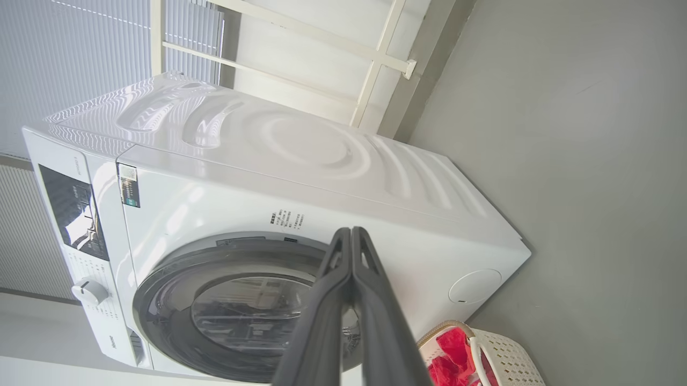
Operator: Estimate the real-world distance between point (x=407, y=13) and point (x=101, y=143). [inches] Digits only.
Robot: 48.9
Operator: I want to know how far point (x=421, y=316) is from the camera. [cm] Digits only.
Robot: 55.6
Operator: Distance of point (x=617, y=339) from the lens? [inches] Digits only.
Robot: 13.9
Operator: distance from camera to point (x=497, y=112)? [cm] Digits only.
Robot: 69.2
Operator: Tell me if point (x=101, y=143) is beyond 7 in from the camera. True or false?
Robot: true
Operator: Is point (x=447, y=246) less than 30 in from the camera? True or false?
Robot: true
